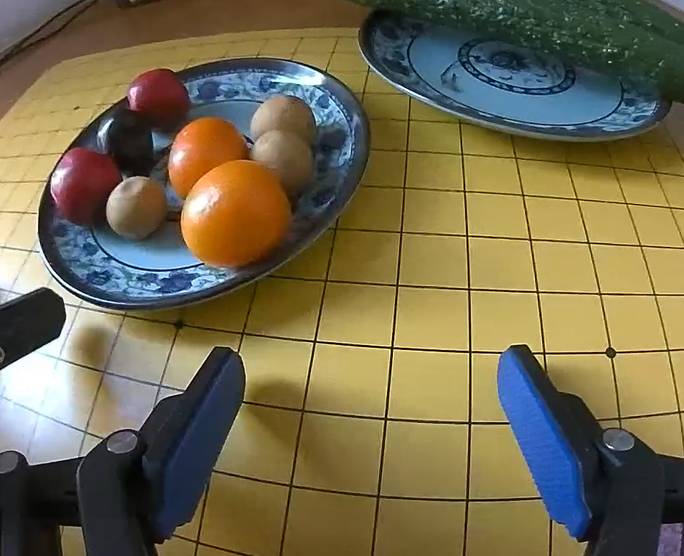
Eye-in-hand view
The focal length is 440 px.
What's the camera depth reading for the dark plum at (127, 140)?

roughly 6.5 inches

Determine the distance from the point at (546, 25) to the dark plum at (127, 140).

roughly 7.8 inches

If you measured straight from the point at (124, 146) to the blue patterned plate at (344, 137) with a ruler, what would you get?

roughly 3.7 inches

